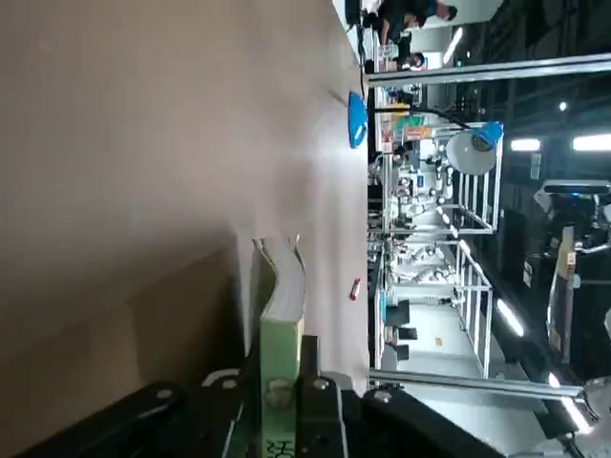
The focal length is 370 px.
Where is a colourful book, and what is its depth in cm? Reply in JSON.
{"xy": [281, 334], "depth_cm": 12.2}
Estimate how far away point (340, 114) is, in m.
0.754
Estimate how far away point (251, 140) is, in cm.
30.0
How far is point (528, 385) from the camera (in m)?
1.318
